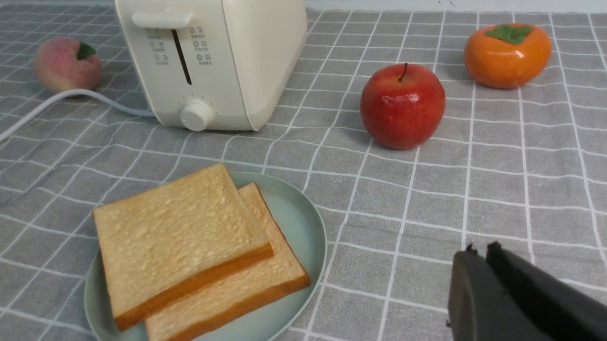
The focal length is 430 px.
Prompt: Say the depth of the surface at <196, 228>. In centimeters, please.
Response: 33.5 cm

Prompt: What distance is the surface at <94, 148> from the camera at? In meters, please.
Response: 0.488 m

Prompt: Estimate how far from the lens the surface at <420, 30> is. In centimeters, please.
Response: 62.9 cm

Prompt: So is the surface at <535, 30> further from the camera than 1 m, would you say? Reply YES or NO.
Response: NO

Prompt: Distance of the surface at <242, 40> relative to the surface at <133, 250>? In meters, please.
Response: 0.205 m

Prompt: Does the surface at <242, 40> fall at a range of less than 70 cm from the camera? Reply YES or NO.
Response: YES

